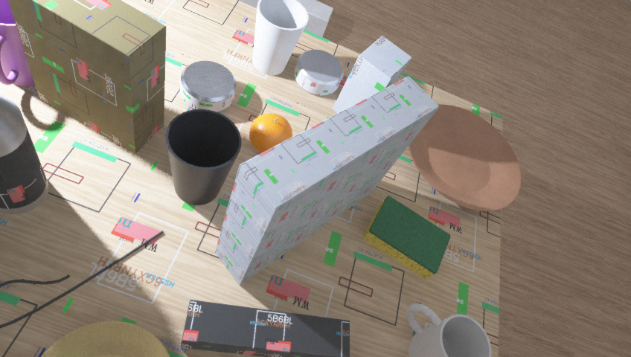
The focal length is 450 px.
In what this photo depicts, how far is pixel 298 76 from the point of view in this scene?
0.78 meters

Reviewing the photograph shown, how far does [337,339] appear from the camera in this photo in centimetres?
53.7

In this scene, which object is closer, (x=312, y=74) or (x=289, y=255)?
(x=289, y=255)

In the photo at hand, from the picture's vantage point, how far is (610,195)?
7.124 ft

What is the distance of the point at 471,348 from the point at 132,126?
52.4 cm

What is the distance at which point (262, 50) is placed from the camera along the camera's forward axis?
0.74 m

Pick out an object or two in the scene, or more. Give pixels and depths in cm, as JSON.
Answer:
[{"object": "cup", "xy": [202, 149], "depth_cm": 61.7}, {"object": "mug", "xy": [455, 336], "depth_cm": 60.0}, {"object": "can", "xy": [207, 85], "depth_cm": 68.8}, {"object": "box", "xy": [97, 64], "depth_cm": 51.3}]

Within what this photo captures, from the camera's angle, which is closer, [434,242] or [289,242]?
[289,242]

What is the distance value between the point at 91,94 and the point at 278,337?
0.38 metres

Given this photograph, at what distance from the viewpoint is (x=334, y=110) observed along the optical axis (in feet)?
2.58

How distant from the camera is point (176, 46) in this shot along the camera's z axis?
2.487ft

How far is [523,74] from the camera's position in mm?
2493

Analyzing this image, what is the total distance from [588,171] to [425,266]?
1985 millimetres

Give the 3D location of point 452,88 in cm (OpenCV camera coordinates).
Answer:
(68.9, -45.4, 224.5)

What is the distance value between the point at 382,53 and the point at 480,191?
0.30 meters

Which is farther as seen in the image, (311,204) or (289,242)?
(289,242)

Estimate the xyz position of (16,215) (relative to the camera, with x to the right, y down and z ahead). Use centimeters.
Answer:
(-36.2, 4.5, 54.2)

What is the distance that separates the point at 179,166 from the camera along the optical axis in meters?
0.53
